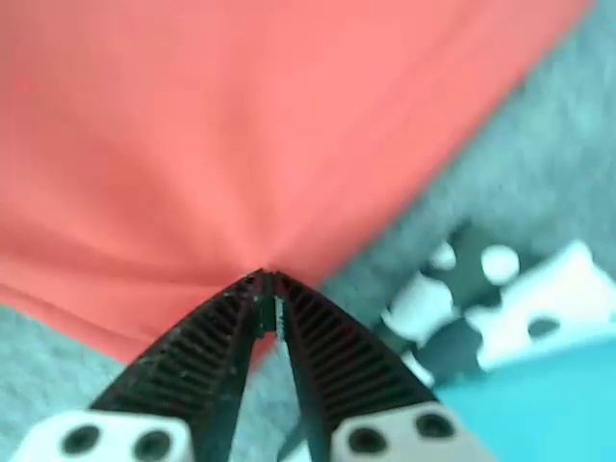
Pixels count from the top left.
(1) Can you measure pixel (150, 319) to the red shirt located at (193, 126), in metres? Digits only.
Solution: 0.070
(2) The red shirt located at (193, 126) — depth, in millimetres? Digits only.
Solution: 130
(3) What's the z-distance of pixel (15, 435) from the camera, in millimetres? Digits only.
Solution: 190
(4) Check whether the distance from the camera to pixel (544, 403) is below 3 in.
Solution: no
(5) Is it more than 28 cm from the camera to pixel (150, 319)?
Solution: no
